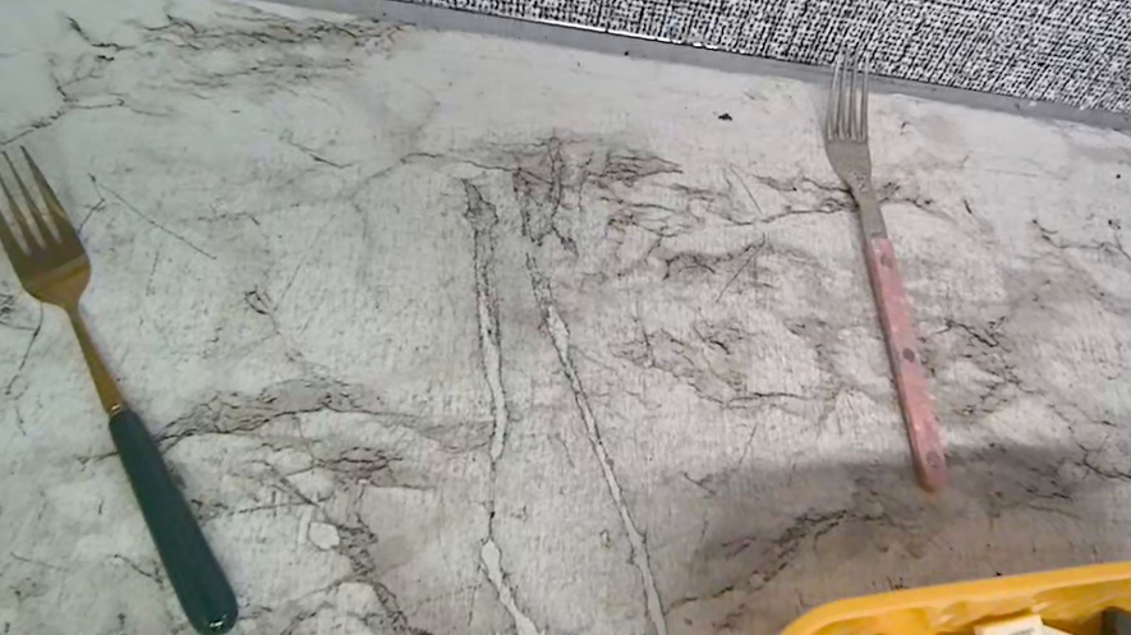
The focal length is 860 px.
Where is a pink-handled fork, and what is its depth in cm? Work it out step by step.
Position in the image: (849, 107)
Opposite edges: (833, 69), (929, 491)
Apparent size = sqrt((929 - 833)^2 + (491 - 69)^2) = 433 px
Physical size ≈ 21.3 cm
Depth = focal length * physical size / apparent size = 860 * 21.3 / 433 = 42.3 cm
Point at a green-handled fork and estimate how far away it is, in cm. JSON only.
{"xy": [40, 240], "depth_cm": 32.9}
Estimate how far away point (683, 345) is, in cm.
37.8
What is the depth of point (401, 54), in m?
0.410
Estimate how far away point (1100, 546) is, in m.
0.382
